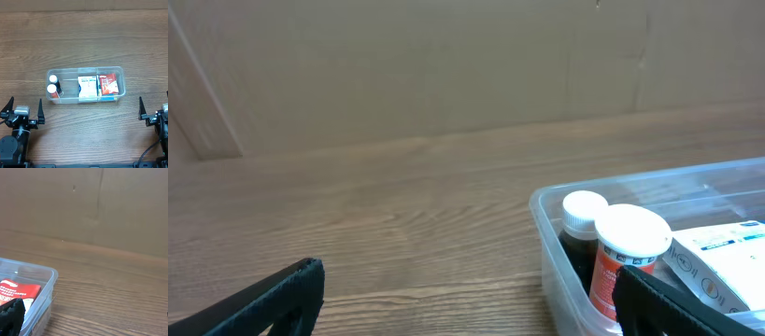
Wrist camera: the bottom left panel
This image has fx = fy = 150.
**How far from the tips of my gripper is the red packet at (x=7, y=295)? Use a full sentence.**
Measured from the fingertips, the red packet at (x=7, y=295) is 0.211 m away.

